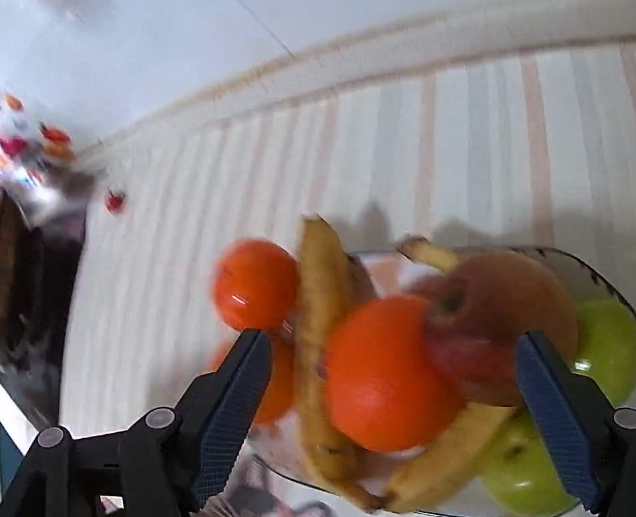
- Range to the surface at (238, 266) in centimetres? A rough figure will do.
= 25
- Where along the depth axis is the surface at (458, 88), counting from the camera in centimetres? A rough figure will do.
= 29
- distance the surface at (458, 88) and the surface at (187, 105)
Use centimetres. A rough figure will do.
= 30
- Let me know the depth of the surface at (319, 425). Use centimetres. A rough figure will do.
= 23
